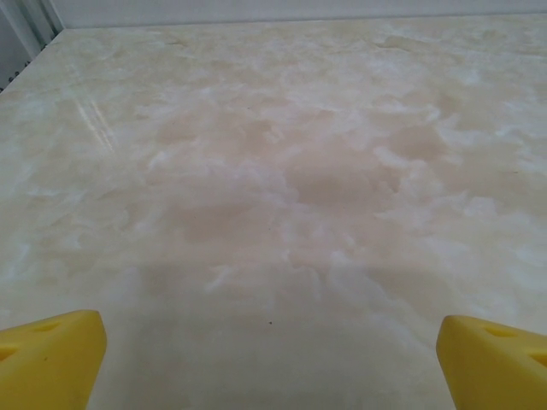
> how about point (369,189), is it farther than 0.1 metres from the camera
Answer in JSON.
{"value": true}
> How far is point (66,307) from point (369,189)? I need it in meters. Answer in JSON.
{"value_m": 0.179}
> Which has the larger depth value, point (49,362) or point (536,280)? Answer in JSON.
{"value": "point (536,280)"}
